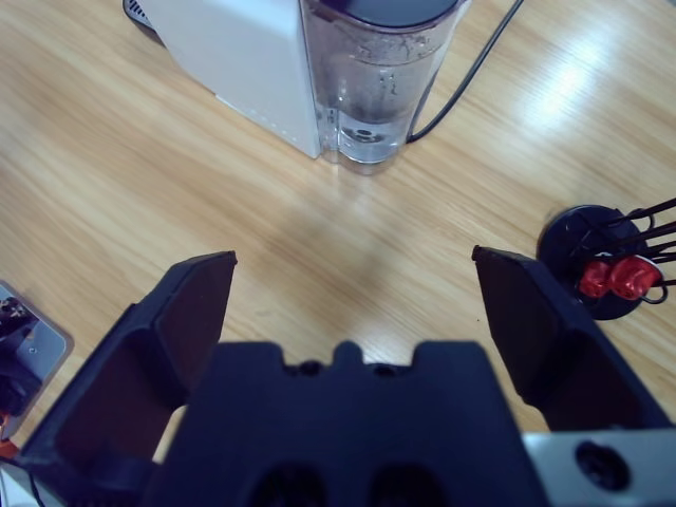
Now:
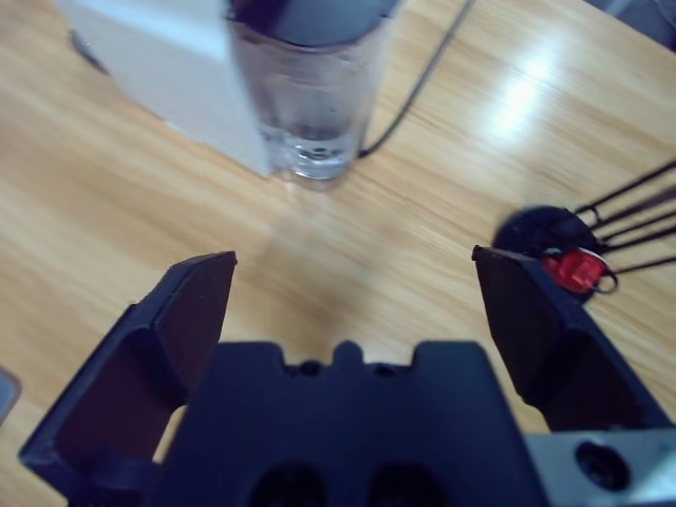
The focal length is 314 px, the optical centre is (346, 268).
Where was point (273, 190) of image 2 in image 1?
[319, 172]
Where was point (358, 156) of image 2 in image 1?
[407, 142]
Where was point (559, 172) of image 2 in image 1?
[613, 170]
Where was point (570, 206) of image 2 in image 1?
[624, 209]
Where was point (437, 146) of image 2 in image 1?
[487, 135]
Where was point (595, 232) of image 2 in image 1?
[647, 239]
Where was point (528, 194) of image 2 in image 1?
[580, 192]
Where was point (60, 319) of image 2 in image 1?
[111, 282]
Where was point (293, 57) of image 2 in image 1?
[365, 37]
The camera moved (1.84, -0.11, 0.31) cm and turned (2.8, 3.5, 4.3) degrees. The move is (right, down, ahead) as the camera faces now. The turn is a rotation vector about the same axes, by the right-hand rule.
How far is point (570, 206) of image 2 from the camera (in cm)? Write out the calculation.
Match in image 1: (624, 209)
Lens distortion: small
Corrected for the turn = (624, 209) rotated by (-2.8, -3.5, -4.3) degrees = (585, 209)
Shift in x = 585 - 570 = 15 px
Pixels from centre = 585 - 346 = 239 px
Depth = (focal length · move right - pixels from centre · move ahead) / shift = (314 · 1.84 - 239 · 0.31) / 15 = (577.76 - 74.09) / 15 = 503.67 / 15 = 33.6 cm
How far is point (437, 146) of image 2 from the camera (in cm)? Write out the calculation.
Match in image 1: (487, 135)
Lens distortion: small
Corrected for the turn = (487, 135) rotated by (-2.8, -3.5, -4.3) degrees = (453, 147)
Shift in x = 453 - 437 = 16 px
Pixels from centre = 453 - 346 = 107 px
Depth = (focal length · move right - pixels from centre · move ahead) / shift = (314 · 1.84 - 107 · 0.31) / 16 = (577.76 - 33.17) / 16 = 544.59 / 16 = 34.0 cm
